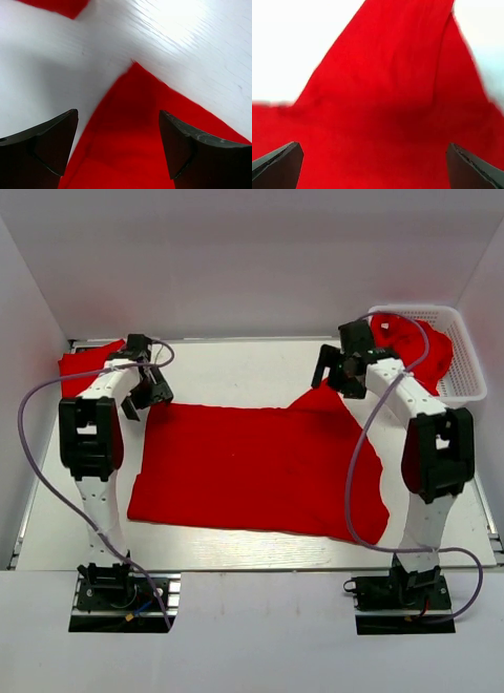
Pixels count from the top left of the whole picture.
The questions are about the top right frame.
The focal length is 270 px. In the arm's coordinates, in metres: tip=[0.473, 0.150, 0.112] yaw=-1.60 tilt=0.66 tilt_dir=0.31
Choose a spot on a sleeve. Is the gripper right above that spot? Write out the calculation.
Sleeve: pixel (399, 67)
Where the gripper would land: (405, 110)
Gap right in the picture ~ -0.006 m
Gap up in the picture ~ 0.037 m
Picture right, in the arm's axes = (cos(yaw), sin(yaw)) = (cos(-1.60), sin(-1.60)) = (-0.029, -1.000)
Picture up, in the arm's axes = (-sin(yaw), cos(yaw)) = (1.000, -0.029)
Move = gap right * picture right + gap up * picture up = -0.006 * (-0.029, -1.000) + 0.037 * (1.000, -0.029) = (0.037, 0.005) m
New position = tip + move = (0.473, 0.150) + (0.037, 0.005) = (0.510, 0.155) m
Distance to move = sqrt(0.037**2 + 0.005**2) = 0.037 m
Lined up (within 0.02 m)? 0.037 >= 0.02, so no
